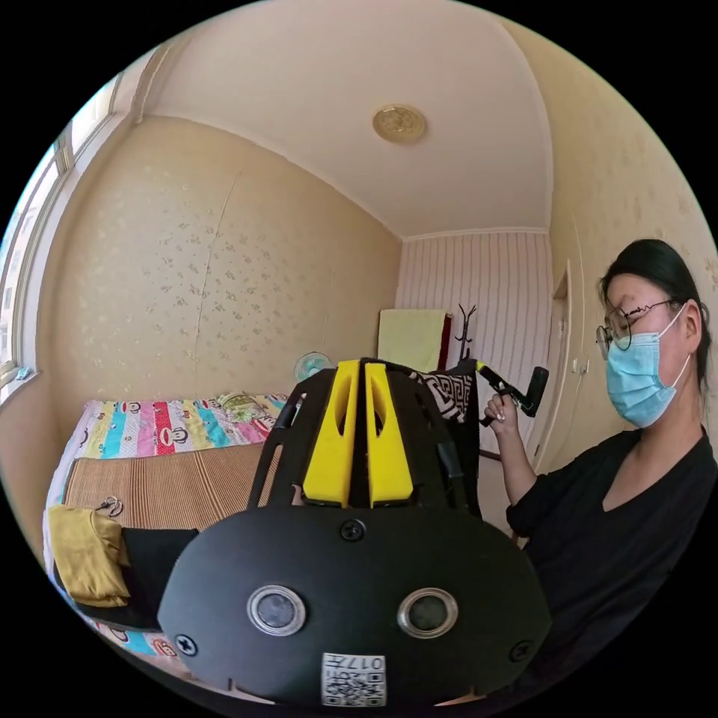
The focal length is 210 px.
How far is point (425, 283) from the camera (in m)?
2.901
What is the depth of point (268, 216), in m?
1.524
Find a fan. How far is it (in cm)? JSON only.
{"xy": [313, 363], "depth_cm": 188.6}
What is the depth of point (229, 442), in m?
1.018
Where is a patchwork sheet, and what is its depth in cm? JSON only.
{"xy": [182, 425], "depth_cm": 99.9}
